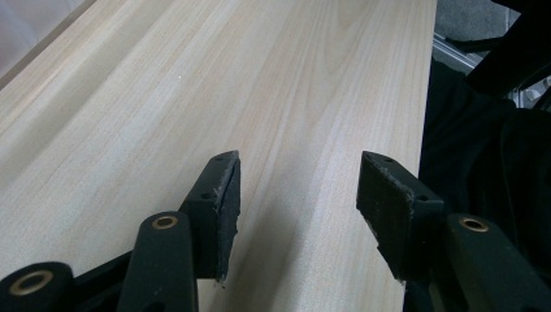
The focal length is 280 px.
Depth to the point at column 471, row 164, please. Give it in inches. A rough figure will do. That's 10 inches.
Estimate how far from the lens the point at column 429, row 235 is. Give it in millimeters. Around 71 millimeters.
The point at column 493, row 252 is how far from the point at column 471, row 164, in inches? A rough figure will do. Best guess: 9 inches.
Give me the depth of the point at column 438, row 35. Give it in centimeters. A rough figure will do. Roughly 116 centimeters.
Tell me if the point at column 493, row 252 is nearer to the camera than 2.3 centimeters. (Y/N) N
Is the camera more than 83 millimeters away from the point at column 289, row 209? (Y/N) Y
